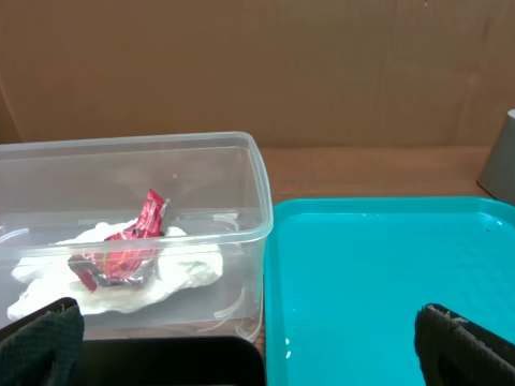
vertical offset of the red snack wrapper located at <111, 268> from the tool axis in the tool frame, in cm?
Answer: 9.8 centimeters down
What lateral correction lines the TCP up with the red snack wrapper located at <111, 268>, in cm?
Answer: 10.9 centimeters to the left
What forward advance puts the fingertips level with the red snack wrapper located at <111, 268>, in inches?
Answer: around 5.7 inches
